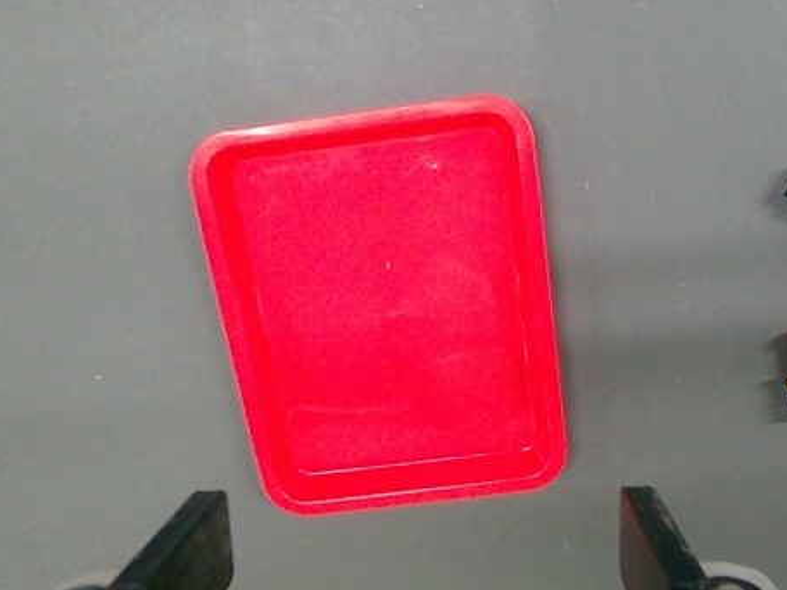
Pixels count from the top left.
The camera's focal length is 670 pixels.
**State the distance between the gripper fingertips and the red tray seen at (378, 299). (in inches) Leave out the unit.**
15.9

